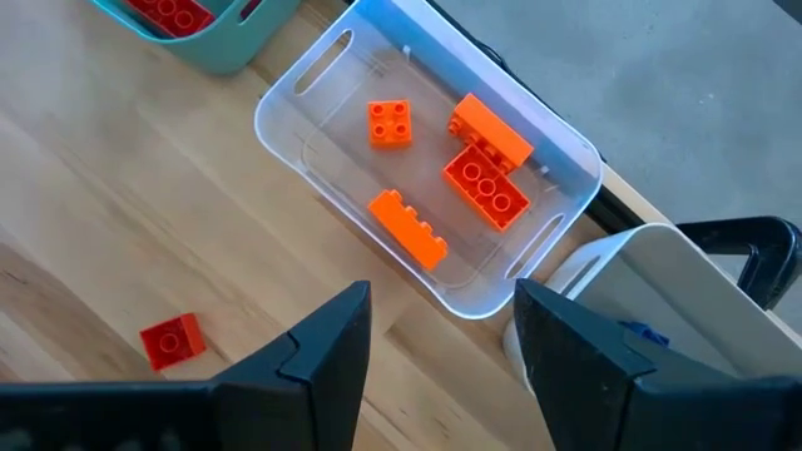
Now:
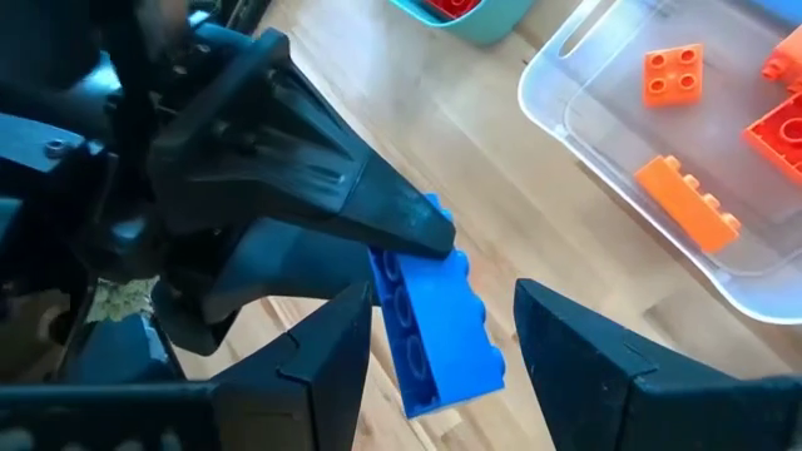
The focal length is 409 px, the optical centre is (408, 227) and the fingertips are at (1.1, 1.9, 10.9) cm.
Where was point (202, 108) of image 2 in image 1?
out of view
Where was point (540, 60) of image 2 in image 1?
[275, 95]
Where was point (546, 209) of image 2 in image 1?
[291, 245]
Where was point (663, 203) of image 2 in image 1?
[392, 230]
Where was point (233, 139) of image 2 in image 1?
out of view
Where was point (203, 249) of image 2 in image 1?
out of view
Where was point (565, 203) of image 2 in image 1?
[309, 237]
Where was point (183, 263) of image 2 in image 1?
out of view
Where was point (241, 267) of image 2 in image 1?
out of view
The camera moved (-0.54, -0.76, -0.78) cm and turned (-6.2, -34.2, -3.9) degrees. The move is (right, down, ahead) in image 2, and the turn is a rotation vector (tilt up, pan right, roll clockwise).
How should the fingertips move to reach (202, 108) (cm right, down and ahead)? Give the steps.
Same point in image 1: out of view, so can't triangulate
Depth by eye ≈ 11.9 cm
Right of the camera = (x - centre x) * depth / focal length = (202 - 408) * 11.9 / 409 = -6.0 cm
Down from the camera = (y - centre y) * depth / focal length = (108 - 227) * 11.9 / 409 = -3.5 cm
Offset = (right, down, depth) - fingertips = (-6.0, -3.5, 11.9) - (1.1, 1.9, 10.9) = (-7.1, -5.4, 1.0) cm
Between the fingers? no
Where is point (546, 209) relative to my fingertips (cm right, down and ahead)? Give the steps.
Same point in image 1: (291, 245)
Lens distortion: small
Without the rotation = (291, 245) rotated by (6.2, 34.2, 3.9) degrees = (543, 200)
Parallax in y = 200 - 209 = -9 px, too small to triangulate
Depth by eye ≈ 33.0 cm
Right of the camera = (x - centre x) * depth / focal length = (546 - 408) * 33.0 / 409 = 11.1 cm
Down from the camera = (y - centre y) * depth / focal length = (209 - 227) * 33.0 / 409 = -1.5 cm
Offset = (right, down, depth) - fingertips = (11.1, -1.5, 33.0) - (1.1, 1.9, 10.9) = (10.0, -3.4, 22.1) cm
Between the fingers? no
